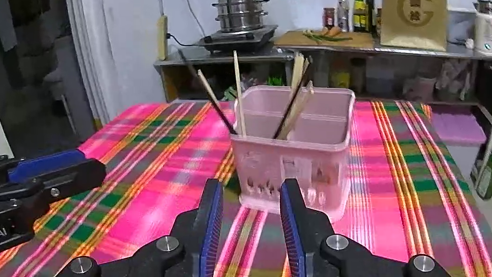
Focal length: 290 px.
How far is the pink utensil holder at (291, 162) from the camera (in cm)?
34.1
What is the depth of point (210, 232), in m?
0.09
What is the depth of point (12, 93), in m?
2.42
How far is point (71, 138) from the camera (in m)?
2.15
